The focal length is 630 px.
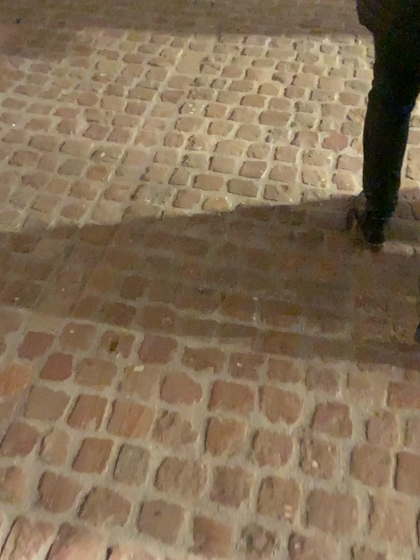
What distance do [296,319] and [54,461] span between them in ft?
2.37

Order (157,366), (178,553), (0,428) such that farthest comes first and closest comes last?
1. (157,366)
2. (0,428)
3. (178,553)

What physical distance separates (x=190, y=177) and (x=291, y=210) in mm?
374

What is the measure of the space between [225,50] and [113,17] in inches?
25.6

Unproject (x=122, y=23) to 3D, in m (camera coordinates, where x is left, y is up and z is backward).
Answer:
(0.43, 1.26, -3.07)

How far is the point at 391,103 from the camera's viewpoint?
158 cm

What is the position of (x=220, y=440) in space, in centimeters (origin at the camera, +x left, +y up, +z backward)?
(-2, -36, -141)

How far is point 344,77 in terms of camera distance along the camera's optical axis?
270 centimetres

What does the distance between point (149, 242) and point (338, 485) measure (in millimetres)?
908

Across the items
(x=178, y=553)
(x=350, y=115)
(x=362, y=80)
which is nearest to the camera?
(x=178, y=553)

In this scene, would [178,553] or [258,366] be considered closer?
[178,553]

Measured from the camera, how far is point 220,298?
1.73 metres

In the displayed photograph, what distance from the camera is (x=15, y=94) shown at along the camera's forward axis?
253cm

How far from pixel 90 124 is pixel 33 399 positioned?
4.17 feet

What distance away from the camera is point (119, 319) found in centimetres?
168

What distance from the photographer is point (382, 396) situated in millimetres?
1515

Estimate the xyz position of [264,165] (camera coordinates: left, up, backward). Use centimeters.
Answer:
(-19, 40, -222)

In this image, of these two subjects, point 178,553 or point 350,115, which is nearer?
point 178,553

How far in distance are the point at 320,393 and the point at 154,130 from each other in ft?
4.25

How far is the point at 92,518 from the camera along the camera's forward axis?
1.28 meters

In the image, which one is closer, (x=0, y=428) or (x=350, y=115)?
(x=0, y=428)

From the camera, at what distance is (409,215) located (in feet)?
6.68

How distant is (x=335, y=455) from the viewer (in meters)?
1.40
